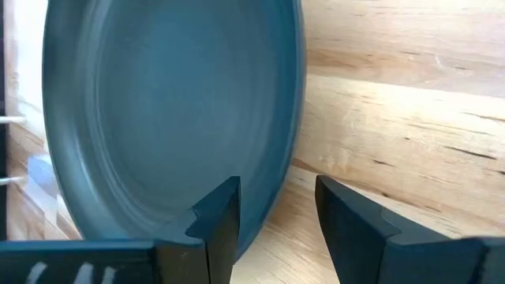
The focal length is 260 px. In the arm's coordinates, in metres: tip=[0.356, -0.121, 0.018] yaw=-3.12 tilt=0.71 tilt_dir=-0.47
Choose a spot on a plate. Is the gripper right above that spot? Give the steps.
Plate: at (174, 73)
Going straight down, the gripper lands at: (311, 177)
Error right in the picture ≈ -0.101 m
Error up in the picture ≈ 0.064 m
Picture right, in the arm's axes = (cos(yaw), sin(yaw)) = (cos(-3.12), sin(-3.12)) = (-1.000, -0.022)
Picture up, in the arm's axes = (-sin(yaw), cos(yaw)) = (0.022, -1.000)
Move = error right · picture right + error up · picture up = -0.101 · (-1.000, -0.022) + 0.064 · (0.022, -1.000) = (0.102, -0.062) m
Goal = tip + move = (0.356, -0.121) + (0.102, -0.062) = (0.458, -0.183) m
Length of the move = √(0.102² + (-0.062)²) = 0.119 m
Lined up (within 0.02 m)? 0.119 ≥ 0.02, so no
